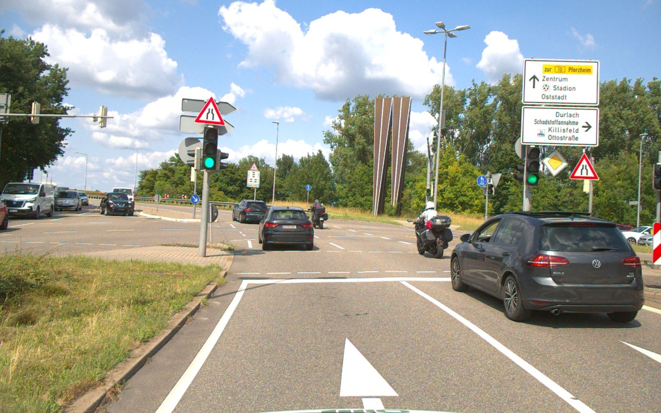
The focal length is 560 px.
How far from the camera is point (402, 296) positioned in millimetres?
9730

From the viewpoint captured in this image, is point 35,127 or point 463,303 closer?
point 463,303

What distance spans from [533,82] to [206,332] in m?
13.3

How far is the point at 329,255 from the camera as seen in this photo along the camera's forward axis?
17132mm

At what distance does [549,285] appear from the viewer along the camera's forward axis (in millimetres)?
6961

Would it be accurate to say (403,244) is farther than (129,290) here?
Yes

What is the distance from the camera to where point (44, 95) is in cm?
3873

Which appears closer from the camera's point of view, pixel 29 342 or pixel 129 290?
pixel 29 342

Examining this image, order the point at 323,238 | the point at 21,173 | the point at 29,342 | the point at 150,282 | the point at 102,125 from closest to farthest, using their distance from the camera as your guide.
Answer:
the point at 29,342 < the point at 150,282 < the point at 323,238 < the point at 102,125 < the point at 21,173

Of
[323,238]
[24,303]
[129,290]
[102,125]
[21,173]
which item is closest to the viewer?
[24,303]

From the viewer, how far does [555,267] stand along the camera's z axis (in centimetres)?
685

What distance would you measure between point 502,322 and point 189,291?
4907mm

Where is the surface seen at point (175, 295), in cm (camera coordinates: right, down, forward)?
(-248, 137, 861)

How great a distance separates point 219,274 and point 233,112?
579cm

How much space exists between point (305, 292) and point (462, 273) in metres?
2.87

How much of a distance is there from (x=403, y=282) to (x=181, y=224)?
870 inches

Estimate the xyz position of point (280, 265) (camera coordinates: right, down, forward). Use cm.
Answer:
(-144, 154, 1429)

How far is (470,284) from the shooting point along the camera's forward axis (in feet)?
32.1

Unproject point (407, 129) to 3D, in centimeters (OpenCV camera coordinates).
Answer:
(740, -724, 5716)

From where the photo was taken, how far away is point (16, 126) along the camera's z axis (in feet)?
121

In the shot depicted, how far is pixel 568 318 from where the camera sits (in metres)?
7.13

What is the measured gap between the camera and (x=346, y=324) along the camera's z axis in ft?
24.1

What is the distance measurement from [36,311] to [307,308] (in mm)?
3711
